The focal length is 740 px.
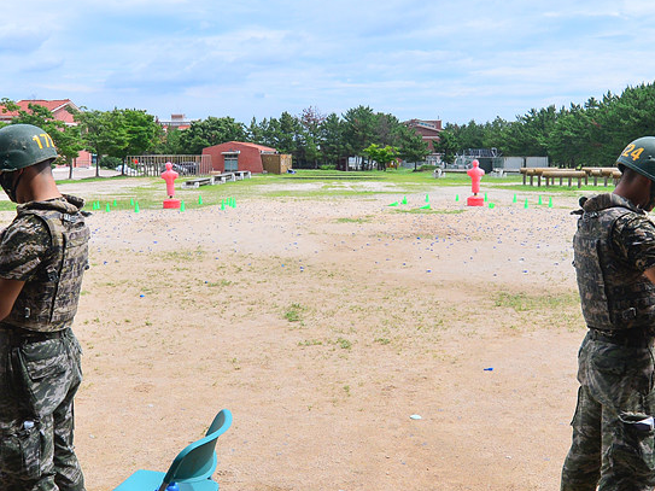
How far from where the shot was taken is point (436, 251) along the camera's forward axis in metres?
14.7

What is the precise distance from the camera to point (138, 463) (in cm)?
484

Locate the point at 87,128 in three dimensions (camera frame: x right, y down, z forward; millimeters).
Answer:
(-19627, -9557, 61643)

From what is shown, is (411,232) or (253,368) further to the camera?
(411,232)

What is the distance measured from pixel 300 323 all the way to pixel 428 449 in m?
3.87

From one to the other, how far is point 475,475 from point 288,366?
278 cm

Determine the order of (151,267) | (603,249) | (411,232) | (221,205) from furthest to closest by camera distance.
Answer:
(221,205)
(411,232)
(151,267)
(603,249)

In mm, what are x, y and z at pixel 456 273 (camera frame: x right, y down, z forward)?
(2115, 456, 12144)

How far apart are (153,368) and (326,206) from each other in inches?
765

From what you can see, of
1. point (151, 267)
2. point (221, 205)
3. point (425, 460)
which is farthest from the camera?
point (221, 205)

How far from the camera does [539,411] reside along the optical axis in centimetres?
577

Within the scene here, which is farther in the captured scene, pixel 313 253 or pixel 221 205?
pixel 221 205

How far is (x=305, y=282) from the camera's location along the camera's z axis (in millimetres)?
11414

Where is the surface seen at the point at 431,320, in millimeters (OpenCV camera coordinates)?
(1249, 901, 8918)

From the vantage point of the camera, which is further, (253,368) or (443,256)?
(443,256)

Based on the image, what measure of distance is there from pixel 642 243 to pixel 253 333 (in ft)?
19.4

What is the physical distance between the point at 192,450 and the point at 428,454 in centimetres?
262

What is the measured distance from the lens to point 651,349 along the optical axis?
3.19 m

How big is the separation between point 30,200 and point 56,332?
1.92 feet

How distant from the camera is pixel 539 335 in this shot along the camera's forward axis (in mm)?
8079

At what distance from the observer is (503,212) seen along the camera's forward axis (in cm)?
2354

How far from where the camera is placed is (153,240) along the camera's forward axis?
1680cm

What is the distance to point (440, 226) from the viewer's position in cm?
1930
